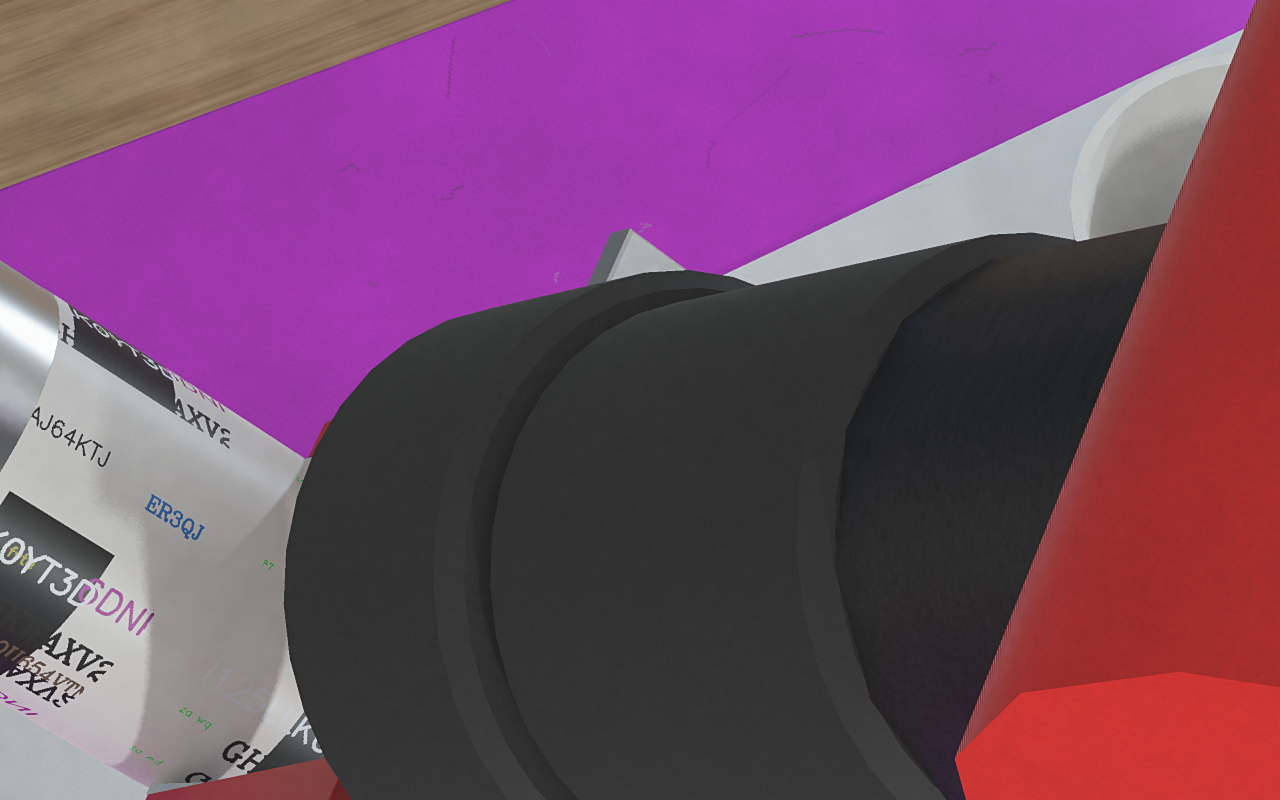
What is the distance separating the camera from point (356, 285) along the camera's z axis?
871 mm

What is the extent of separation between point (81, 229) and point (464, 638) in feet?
1.570

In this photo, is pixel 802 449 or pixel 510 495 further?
pixel 510 495

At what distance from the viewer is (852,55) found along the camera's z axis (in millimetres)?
904

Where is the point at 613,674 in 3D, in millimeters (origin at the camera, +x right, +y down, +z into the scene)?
(-3, 33, 403)

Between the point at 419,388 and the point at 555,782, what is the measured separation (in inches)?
2.21

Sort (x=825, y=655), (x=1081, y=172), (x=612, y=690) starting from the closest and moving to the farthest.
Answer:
(x=825, y=655) → (x=612, y=690) → (x=1081, y=172)

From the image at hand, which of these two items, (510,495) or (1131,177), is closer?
(510,495)

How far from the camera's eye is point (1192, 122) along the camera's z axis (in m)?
0.814

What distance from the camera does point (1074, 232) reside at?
2.551ft

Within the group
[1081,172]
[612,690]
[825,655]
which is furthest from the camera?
[1081,172]

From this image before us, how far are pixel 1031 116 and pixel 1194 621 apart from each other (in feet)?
2.022

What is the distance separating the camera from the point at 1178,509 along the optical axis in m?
0.300

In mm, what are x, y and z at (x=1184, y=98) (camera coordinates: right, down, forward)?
(129, -72, 805)

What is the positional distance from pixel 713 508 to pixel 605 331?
0.057m

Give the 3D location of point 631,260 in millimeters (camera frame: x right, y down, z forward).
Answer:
(-1, -20, 497)

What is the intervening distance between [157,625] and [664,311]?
0.122m

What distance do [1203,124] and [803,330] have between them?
44.6cm

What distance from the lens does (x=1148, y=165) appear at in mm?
818

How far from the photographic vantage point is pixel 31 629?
1.675 feet

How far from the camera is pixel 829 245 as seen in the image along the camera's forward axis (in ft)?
2.870

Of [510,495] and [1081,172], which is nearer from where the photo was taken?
[510,495]

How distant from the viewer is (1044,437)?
1.132 feet
